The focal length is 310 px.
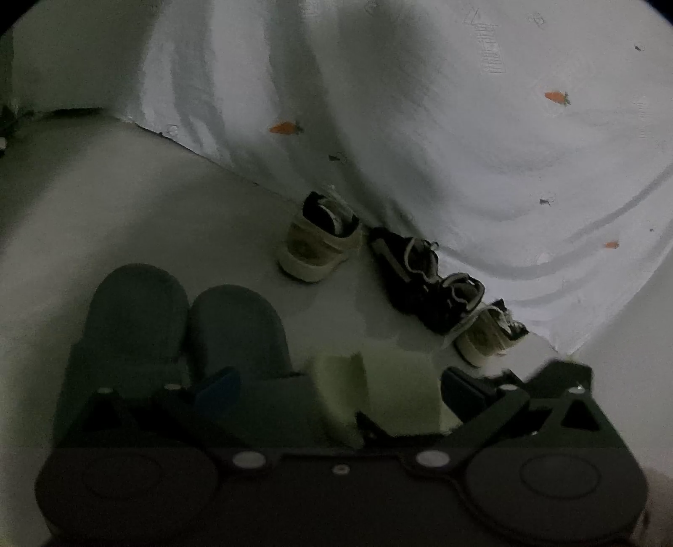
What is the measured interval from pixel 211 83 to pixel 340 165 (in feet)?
1.088

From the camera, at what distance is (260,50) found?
457 millimetres

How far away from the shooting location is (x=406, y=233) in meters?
0.694

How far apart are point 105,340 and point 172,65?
60.5cm

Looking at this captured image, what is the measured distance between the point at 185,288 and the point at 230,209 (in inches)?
8.55

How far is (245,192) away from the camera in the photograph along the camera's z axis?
22.38 inches

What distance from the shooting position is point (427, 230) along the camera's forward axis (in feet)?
2.253

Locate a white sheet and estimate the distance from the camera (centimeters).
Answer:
(463, 147), 56.4 centimeters

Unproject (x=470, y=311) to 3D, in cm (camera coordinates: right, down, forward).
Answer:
(22.4, 3.6, 52.4)

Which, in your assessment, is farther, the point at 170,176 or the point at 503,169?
the point at 503,169

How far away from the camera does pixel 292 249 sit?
42.2cm

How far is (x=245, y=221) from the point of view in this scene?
48.8 centimetres

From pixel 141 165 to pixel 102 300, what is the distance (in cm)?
36.8

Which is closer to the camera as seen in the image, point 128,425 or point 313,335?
point 128,425

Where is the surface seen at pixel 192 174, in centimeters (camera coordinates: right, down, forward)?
(-29.0, -22.3, 51.7)

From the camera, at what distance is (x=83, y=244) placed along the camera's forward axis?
27.4 centimetres

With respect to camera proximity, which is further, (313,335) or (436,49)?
(436,49)

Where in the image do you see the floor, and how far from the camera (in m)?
(126, 202), 0.366 m

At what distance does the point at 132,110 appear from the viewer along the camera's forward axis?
50.8 centimetres
